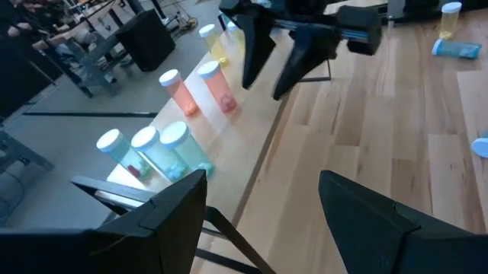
Quick check: width of the pink bottle seen at (210, 73)? Report lengths in cm. Just the number. 2.3
What's the grasp width for the white cap seen at (175, 133)? Report lengths in cm. Just the number. 2.6
Work out how long the pink bottle seen at (210, 73) is. Report lengths in cm. Just the number. 6.5
